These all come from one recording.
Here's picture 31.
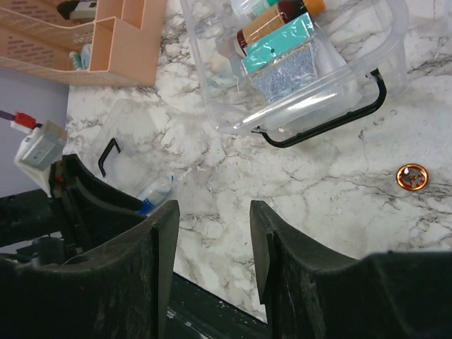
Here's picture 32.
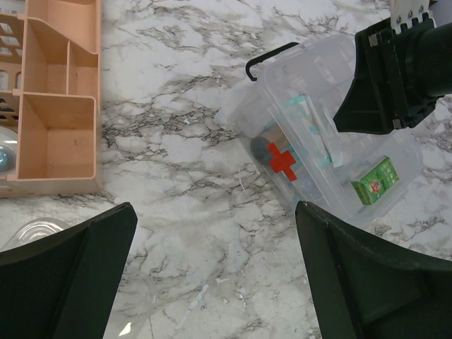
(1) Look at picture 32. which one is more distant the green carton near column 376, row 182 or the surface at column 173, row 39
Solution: surface at column 173, row 39
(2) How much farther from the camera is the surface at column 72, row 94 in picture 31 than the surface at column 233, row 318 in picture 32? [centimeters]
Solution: 32.8
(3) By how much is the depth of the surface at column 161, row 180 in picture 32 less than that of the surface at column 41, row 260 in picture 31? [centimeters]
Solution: 10.0
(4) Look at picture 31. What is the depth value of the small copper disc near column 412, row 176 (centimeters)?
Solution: 25.7
